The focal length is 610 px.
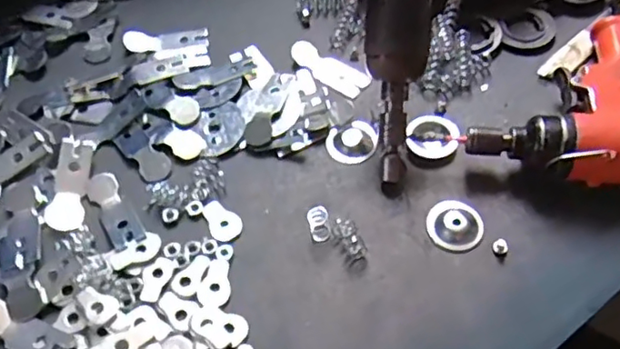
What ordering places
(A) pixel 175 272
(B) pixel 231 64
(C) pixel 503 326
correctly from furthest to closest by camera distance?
(B) pixel 231 64 → (A) pixel 175 272 → (C) pixel 503 326

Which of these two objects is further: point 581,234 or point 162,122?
point 162,122

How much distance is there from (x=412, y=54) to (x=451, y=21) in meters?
0.097

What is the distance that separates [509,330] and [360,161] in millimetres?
145

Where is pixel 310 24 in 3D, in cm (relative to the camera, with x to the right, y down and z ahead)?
(0.1, -11.8, 48.4)

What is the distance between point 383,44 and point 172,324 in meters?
0.206

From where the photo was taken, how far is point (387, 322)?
345mm

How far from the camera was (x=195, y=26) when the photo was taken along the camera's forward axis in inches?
19.20

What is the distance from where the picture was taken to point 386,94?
1.251 feet

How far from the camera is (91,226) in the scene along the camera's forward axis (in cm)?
38.2

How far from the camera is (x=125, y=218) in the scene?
38.6 cm

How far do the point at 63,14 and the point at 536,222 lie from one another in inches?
15.43

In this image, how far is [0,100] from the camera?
17.73 inches

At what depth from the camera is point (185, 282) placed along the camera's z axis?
1.189 ft

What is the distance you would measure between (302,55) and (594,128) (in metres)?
0.209

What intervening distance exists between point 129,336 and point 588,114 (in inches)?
12.05

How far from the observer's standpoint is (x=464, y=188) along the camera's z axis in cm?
39.3

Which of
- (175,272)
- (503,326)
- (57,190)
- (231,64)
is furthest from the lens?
(231,64)

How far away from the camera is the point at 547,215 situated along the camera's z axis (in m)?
0.375

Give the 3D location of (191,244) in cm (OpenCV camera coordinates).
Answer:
(-7.2, 4.3, 37.5)

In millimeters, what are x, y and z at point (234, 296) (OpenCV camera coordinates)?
(-44, 71, 355)

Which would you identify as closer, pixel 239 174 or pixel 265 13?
pixel 239 174
